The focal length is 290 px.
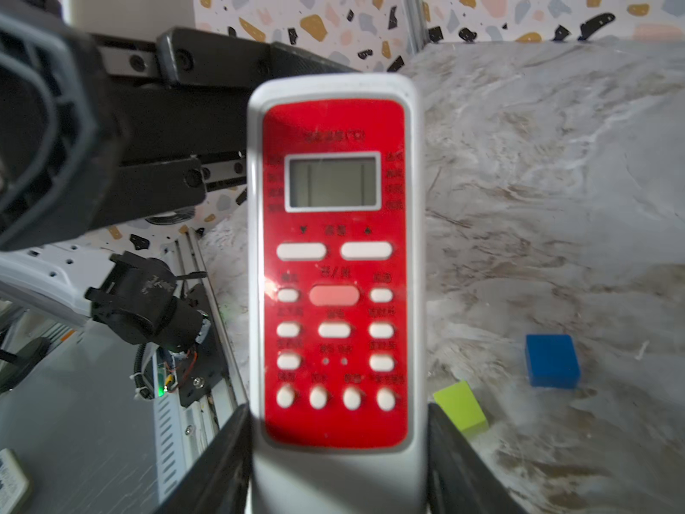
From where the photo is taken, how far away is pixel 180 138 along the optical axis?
130 millimetres

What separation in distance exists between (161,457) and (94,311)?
0.182 meters

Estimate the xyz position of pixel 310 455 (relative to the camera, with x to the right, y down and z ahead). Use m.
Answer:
(-0.009, 0.054, 0.085)

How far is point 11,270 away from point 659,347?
0.588 meters

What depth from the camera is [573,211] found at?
312 mm

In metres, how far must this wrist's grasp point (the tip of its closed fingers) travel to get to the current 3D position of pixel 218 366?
0.344

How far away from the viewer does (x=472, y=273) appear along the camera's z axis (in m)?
0.319

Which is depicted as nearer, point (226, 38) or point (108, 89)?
point (108, 89)

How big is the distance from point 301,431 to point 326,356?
0.022 metres

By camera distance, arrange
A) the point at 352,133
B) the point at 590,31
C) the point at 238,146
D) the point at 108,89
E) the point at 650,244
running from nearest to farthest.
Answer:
the point at 108,89
the point at 352,133
the point at 238,146
the point at 650,244
the point at 590,31

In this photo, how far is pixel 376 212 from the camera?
0.279ft

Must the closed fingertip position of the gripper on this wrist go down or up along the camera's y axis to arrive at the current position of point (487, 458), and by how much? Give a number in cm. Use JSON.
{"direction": "down", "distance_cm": 9.7}

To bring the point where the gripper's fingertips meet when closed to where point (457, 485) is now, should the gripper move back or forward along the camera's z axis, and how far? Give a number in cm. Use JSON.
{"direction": "back", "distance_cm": 2.7}

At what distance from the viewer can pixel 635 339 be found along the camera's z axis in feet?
0.762

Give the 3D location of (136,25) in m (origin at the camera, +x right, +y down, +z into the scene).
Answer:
(-0.085, -0.090, 0.117)

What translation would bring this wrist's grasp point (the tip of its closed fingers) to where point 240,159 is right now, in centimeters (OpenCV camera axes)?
(-5.5, -10.1, 6.6)

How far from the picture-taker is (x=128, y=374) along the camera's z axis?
463 millimetres

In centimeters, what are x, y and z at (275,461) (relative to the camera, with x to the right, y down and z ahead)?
(-2.0, 5.6, 8.5)

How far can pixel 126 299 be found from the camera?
1.099 feet

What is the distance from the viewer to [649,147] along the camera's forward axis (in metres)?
0.319

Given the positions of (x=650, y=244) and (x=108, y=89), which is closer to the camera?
(x=108, y=89)

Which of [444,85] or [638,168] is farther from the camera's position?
[444,85]

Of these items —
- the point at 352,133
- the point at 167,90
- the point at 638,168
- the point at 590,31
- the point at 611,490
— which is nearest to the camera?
the point at 352,133

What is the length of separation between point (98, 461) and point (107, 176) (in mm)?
508

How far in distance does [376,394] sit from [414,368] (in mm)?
13

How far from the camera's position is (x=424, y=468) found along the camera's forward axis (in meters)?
0.084

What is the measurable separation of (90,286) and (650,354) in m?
0.532
